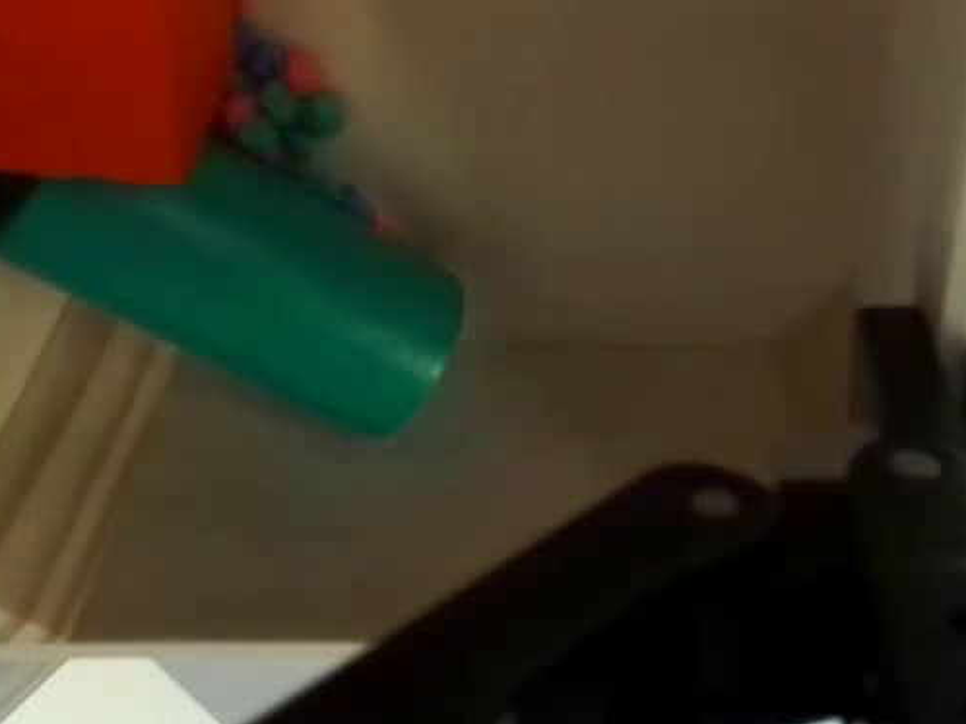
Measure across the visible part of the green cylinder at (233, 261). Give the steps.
True size ≈ 3.0 cm
Endpoints: (187, 354), (280, 169)
Size in the image = √((280 - 187)² + (354 - 169)²) = 207 px
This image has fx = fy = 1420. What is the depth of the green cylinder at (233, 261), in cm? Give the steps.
Depth = focal length × true size / size in the image = 1420 × 3.0 / 207 = 20.6 cm
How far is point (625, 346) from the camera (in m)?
0.241
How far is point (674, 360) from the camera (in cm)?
23.9
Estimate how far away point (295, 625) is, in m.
0.195
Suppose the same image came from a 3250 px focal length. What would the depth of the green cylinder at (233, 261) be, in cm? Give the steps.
Depth = focal length × true size / size in the image = 3250 × 3.0 / 207 = 47.1 cm
